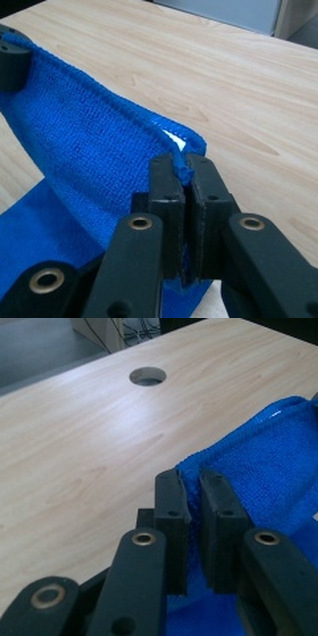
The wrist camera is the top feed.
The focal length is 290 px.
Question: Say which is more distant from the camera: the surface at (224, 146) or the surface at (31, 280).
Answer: the surface at (224, 146)

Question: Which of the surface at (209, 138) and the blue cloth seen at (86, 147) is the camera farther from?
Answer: the surface at (209, 138)

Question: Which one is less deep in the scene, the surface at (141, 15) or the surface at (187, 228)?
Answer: the surface at (187, 228)

